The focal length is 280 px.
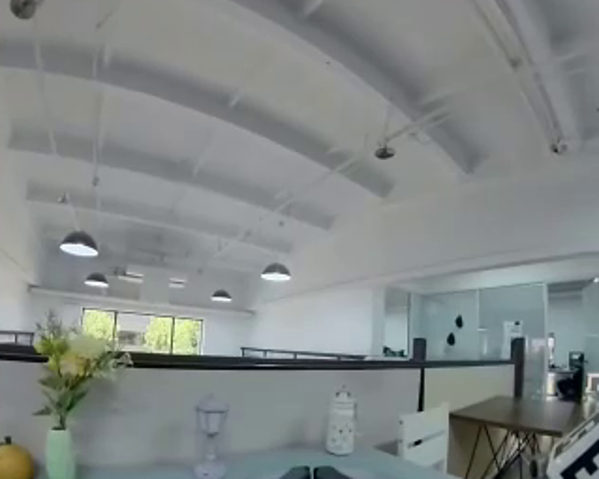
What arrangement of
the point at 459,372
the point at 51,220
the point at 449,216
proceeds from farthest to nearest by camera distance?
the point at 51,220 → the point at 449,216 → the point at 459,372

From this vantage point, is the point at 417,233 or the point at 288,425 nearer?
the point at 288,425

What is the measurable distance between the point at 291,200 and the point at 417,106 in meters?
2.439

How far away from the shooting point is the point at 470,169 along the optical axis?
3655mm

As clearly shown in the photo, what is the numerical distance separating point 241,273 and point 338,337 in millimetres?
2628

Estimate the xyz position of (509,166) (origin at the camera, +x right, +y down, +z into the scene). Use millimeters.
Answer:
(2645, -1095, 3273)

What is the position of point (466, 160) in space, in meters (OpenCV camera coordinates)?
(2.201, -1.164, 3.617)

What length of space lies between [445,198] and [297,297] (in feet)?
10.892

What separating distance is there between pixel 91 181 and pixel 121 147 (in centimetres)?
84.2

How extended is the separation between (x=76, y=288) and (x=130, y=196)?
7.181ft

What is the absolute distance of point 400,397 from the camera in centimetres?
101.4

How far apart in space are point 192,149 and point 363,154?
7.672ft

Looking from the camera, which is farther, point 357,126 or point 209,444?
point 357,126

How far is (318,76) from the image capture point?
9.747 ft

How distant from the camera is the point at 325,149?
13.496 feet

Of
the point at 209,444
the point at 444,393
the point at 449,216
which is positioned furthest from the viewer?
the point at 449,216

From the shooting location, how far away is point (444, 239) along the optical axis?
12.743 ft

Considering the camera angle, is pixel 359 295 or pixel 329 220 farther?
pixel 329 220

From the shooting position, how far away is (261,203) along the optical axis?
16.463ft

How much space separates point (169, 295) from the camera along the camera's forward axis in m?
5.168

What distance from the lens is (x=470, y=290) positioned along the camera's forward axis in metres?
4.696

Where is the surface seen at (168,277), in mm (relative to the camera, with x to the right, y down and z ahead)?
(-2566, 636, 5269)

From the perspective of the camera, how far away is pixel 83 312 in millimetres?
4347
